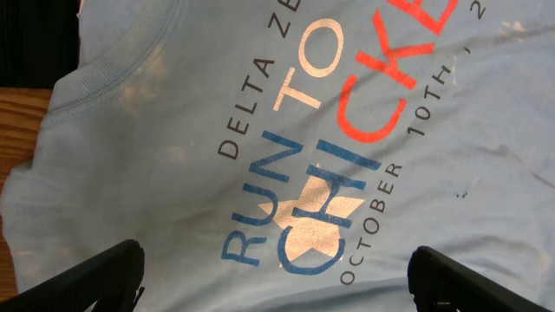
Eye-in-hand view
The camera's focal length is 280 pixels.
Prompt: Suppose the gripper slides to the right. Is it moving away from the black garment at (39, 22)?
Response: yes

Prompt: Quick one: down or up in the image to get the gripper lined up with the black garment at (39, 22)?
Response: up

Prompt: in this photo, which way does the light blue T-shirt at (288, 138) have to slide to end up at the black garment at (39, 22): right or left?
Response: left

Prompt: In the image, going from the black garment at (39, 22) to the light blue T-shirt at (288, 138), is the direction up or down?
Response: down

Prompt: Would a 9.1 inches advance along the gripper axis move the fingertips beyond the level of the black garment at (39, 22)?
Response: yes

